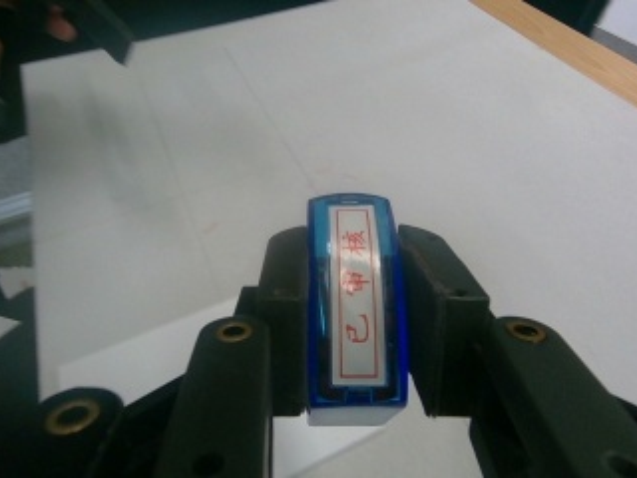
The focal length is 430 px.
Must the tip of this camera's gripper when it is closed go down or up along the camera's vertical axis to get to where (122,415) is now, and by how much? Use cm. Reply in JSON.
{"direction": "down", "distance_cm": 1.8}

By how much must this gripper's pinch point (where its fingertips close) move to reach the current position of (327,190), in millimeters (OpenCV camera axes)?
(-1, -43, 213)

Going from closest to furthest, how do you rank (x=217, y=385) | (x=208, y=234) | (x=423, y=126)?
(x=217, y=385) → (x=208, y=234) → (x=423, y=126)

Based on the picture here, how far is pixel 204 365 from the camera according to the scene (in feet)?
0.20

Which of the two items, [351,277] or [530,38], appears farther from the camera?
[530,38]

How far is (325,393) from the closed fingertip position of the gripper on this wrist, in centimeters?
3.9

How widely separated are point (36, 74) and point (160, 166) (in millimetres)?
208

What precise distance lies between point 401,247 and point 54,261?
27.6 cm

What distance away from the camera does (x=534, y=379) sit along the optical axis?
0.196 feet

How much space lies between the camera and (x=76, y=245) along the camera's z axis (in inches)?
11.65

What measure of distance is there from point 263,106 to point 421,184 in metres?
0.16

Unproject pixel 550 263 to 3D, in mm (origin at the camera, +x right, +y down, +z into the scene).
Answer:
(151, 16, 281)

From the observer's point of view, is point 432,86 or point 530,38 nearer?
point 432,86

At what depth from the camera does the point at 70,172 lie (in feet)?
1.12

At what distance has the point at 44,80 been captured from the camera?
422 millimetres

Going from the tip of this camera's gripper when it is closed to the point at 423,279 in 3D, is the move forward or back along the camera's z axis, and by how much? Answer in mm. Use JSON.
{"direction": "back", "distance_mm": 31}

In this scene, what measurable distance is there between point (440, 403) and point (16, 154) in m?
1.65

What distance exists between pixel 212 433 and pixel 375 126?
1.143ft

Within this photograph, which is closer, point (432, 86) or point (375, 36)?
point (432, 86)

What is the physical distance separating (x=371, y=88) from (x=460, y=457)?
1.036ft

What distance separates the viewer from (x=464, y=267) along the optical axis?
3.29 inches

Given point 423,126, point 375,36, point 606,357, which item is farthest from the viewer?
point 375,36

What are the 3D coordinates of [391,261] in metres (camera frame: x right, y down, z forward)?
(0.015, 0.005, 0.089)

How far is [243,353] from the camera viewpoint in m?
0.07

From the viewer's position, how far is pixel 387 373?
8.1 cm

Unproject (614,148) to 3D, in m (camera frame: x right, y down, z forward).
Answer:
(0.240, -0.074, 0.352)

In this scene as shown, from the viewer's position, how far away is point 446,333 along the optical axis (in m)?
0.07
